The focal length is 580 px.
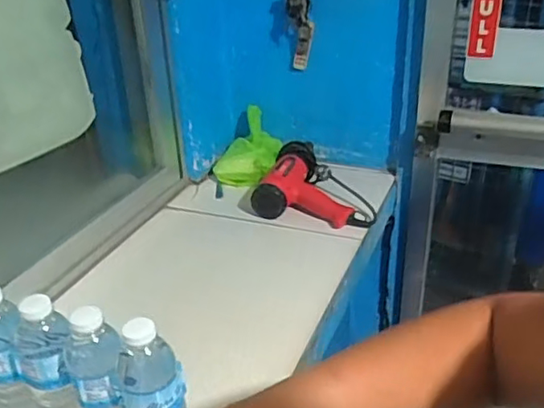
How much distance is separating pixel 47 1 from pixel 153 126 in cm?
35.1

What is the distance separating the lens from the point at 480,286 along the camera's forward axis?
7.587ft

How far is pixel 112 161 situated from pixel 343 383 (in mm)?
1065

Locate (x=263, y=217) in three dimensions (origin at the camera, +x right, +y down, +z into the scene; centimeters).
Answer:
(-1.6, 2.7, 113.5)

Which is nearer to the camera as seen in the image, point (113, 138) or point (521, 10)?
point (113, 138)

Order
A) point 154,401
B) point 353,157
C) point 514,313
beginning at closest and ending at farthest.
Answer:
point 514,313 → point 154,401 → point 353,157

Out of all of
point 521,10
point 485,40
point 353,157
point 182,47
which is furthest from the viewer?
point 521,10

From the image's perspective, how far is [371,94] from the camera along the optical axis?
1.269 m

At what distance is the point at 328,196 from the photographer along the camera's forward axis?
44.96 inches

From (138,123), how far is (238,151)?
8.86 inches

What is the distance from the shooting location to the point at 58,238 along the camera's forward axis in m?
1.022

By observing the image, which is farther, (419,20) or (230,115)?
(230,115)

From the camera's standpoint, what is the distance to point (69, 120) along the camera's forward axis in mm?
950

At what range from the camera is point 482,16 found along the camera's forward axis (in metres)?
1.079

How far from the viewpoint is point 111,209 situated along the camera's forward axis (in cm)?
111.4

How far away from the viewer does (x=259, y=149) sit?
1283mm

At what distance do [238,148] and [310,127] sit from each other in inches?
7.08

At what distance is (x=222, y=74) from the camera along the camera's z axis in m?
1.302

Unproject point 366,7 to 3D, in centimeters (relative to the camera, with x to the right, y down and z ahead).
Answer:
(18.7, -38.4, 118.6)

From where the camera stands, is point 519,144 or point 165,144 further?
point 165,144

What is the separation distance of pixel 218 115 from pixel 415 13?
464 mm

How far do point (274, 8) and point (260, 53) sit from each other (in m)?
0.094

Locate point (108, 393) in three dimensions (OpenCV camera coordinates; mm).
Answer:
(-167, 196, 592)
